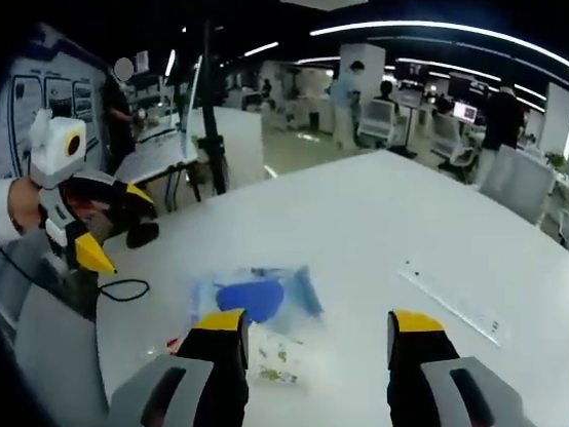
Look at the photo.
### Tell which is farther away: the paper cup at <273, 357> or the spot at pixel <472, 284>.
spot at pixel <472, 284>

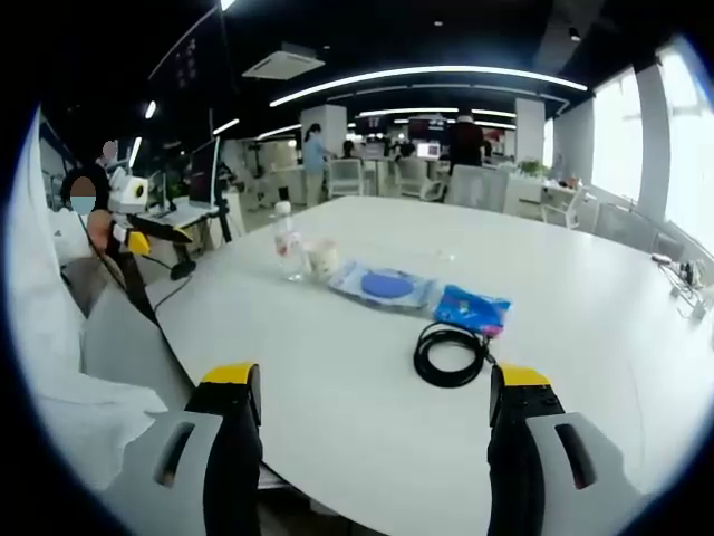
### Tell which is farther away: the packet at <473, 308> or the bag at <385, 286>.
bag

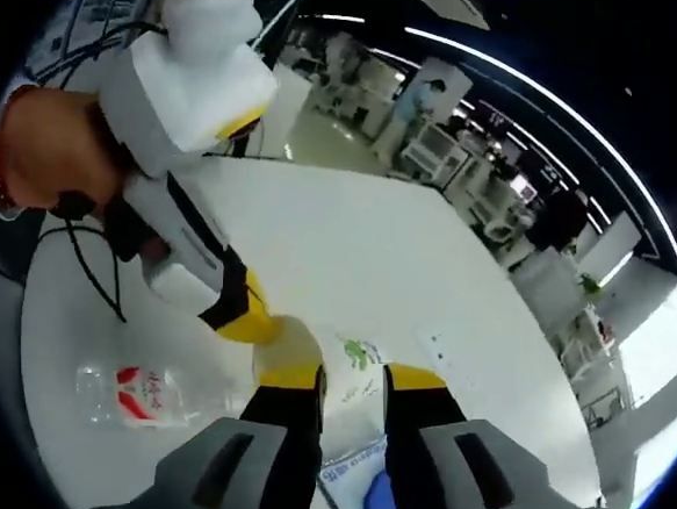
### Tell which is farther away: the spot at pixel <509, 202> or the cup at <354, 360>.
spot at pixel <509, 202>

